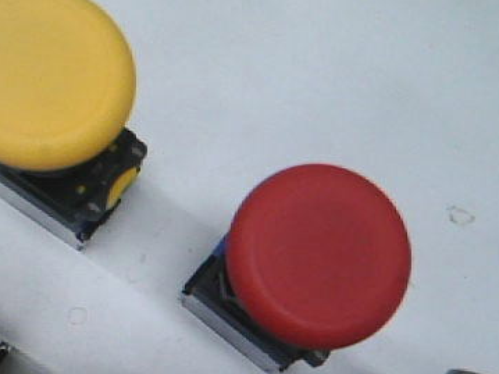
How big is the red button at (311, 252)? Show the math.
Physical span ≈ 3.7 cm
Opposite edges: (237, 215), (401, 298)
Span in the image = √((401 - 237)² + (298 - 215)²) = 184 px
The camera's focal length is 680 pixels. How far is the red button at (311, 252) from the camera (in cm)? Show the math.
Distance from the camera = focal length × physical span / span in the image = 680 × 3.7 / 184 = 13.7 cm
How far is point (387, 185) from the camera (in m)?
0.224
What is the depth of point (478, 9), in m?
0.241
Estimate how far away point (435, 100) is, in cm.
23.2
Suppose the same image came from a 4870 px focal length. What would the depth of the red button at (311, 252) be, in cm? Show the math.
Distance from the camera = focal length × physical span / span in the image = 4870 × 3.7 / 184 = 97.9 cm
